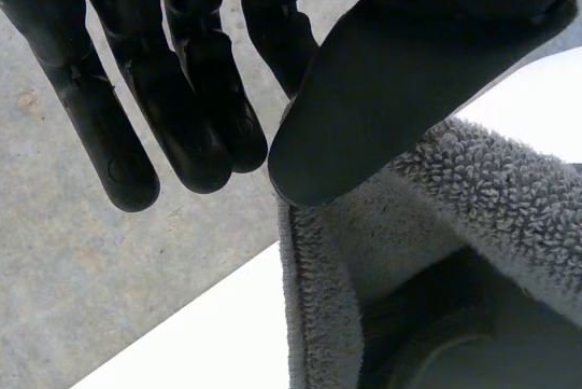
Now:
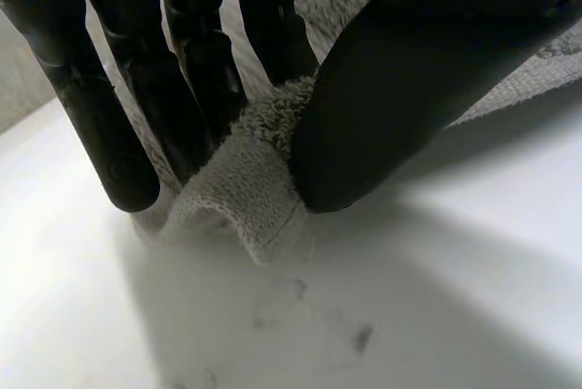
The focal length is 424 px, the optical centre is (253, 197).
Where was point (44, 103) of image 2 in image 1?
[140, 336]
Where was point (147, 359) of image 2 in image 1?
out of view
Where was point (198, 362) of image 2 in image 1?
out of view
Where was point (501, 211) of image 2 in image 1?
out of view
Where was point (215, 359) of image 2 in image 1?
out of view
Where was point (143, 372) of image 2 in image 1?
out of view
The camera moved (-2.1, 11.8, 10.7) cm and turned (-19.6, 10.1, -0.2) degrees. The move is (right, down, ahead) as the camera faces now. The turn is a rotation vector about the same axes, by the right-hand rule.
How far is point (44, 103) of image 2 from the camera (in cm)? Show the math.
In image 1: (140, 336)
Lens distortion: small
Without the rotation = (140, 336) rotated by (19.6, -10.1, 0.2) degrees = (63, 189)
Disparity in y = 189 - 103 = 86 px
Pixels from centre = 189 - 197 = -8 px
Depth = (focal length * move down - pixels from centre * move ahead) / disparity = (424 * 11.8 - (-8) * 10.7) / 86 = (5003.2 - (-85.6)) / 86 = 5088.8 / 86 = 59.2 cm
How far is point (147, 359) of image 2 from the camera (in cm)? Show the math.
In image 1: out of view, so can't triangulate
Estimated depth: about 12.6 cm
